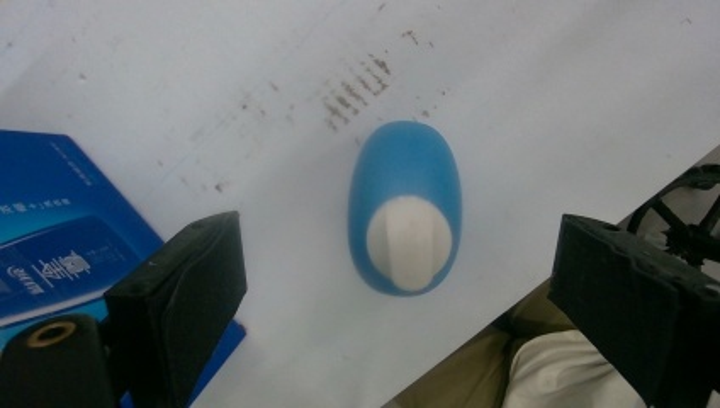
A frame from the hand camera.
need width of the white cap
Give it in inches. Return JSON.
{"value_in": 1.3}
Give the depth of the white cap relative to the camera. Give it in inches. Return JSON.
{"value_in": 5.3}
